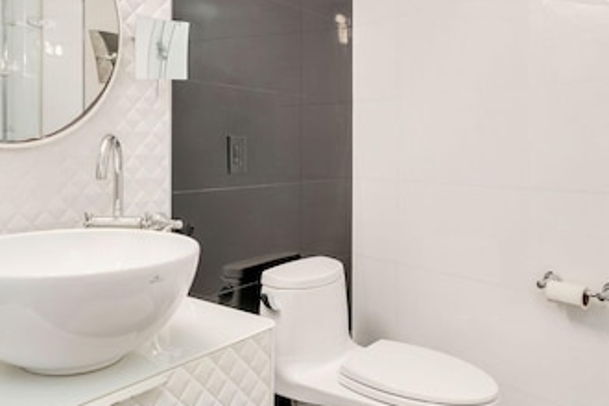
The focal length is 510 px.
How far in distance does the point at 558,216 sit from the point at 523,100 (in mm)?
373

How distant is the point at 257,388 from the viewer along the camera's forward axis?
1127 mm

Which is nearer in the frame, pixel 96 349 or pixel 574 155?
pixel 96 349

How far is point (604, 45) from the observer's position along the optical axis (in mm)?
1474

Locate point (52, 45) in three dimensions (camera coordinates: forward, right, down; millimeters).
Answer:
(1131, -606, -379)

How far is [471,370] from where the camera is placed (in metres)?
1.58

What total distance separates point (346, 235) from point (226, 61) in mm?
924

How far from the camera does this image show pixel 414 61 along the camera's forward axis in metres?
1.90

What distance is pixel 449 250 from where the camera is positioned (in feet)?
6.12

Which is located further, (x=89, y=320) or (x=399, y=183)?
(x=399, y=183)

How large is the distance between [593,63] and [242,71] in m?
1.04

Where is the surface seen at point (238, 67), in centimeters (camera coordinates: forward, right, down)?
(160, -22, -45)

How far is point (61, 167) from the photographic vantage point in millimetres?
1178

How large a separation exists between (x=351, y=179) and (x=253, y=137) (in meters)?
0.60

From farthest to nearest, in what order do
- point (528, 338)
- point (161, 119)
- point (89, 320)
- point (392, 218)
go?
point (392, 218) > point (528, 338) > point (161, 119) > point (89, 320)

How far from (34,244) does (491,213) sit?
1.38m

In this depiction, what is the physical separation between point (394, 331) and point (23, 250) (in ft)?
4.75

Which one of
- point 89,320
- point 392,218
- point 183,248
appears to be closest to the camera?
point 89,320

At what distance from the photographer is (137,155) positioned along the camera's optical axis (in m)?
1.34

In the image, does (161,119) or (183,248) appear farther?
(161,119)

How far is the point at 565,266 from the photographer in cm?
160

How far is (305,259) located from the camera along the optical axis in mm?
1878

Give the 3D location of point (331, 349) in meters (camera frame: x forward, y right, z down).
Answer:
(1.73, 0.08, 0.47)
